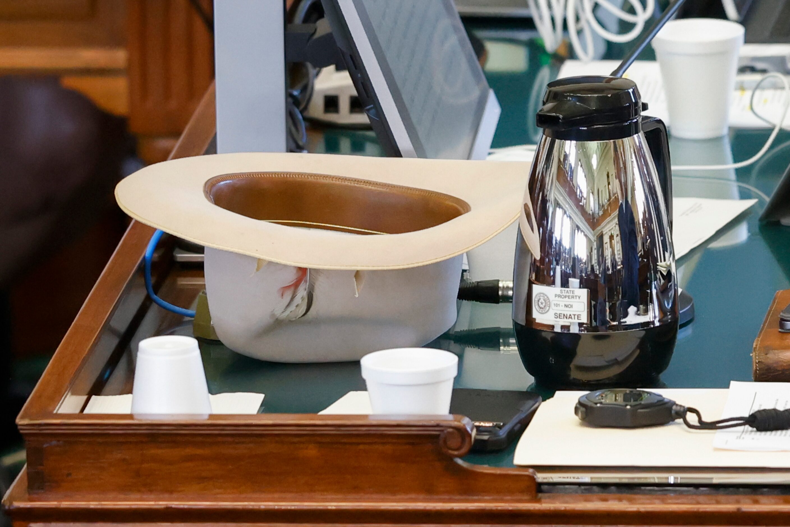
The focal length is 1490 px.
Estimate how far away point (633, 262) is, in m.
1.254
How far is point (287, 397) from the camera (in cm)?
130.3
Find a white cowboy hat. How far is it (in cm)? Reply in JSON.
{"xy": [330, 207], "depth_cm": 148.9}
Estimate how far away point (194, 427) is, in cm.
111.0
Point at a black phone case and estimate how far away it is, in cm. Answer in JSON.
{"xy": [495, 415], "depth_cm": 120.2}
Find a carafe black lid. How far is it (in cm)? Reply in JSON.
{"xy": [591, 108], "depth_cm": 123.3}
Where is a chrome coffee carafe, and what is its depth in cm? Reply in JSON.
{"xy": [598, 240], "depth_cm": 125.0}
